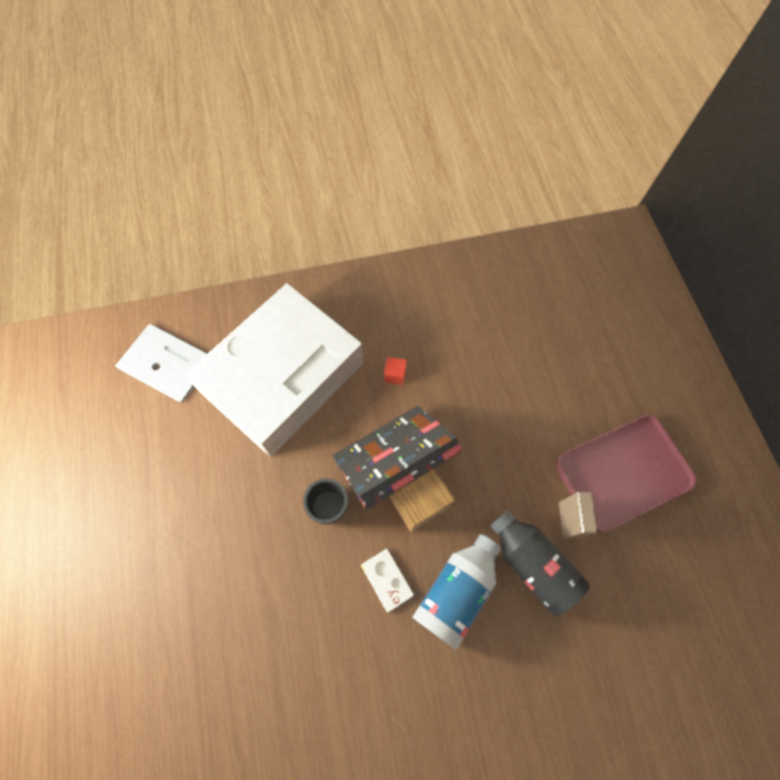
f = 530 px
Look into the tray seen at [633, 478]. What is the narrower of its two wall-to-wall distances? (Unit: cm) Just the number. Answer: 11
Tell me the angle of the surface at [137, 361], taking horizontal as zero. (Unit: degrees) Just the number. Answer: 0
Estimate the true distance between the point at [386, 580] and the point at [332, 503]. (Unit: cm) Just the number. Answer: 12
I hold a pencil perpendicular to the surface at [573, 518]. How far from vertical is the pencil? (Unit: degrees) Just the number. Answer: 90
